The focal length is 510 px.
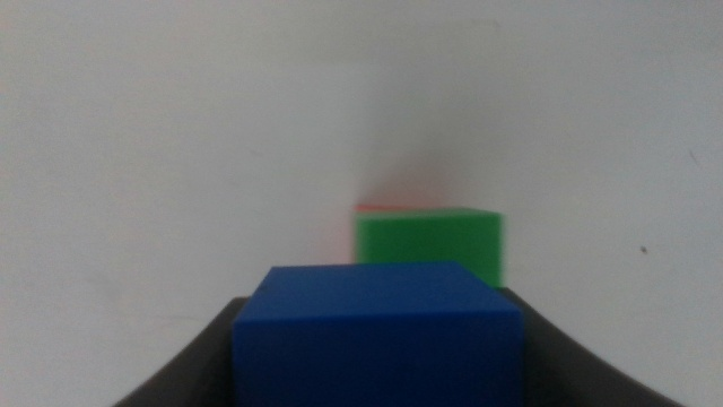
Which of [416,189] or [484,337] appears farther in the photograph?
[416,189]

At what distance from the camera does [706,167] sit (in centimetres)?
29.0

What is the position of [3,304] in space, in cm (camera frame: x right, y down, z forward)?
(-18.1, 4.9, 25.5)

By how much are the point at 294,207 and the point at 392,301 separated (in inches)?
6.70

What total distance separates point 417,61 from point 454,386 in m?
0.211

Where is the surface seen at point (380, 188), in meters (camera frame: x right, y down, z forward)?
(0.007, -0.010, 0.271)

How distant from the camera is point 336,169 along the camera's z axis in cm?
26.9

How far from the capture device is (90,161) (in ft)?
0.842

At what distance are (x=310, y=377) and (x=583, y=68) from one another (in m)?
0.255

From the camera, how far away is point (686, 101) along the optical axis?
0.946 ft

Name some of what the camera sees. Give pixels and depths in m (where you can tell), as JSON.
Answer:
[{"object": "red cube", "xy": [379, 208]}, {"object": "blue cube", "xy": [379, 332], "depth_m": 0.091}, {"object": "green cube", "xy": [429, 244], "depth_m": 0.201}]

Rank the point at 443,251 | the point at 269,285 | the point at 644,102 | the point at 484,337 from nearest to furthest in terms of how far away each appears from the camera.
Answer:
the point at 484,337 < the point at 269,285 < the point at 443,251 < the point at 644,102

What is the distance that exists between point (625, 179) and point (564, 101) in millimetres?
56

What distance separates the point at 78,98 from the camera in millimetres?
255

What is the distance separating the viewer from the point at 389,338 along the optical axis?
0.297 feet

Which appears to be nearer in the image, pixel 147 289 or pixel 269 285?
pixel 269 285

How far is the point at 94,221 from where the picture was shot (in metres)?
0.258

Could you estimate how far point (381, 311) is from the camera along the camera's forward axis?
0.094 m
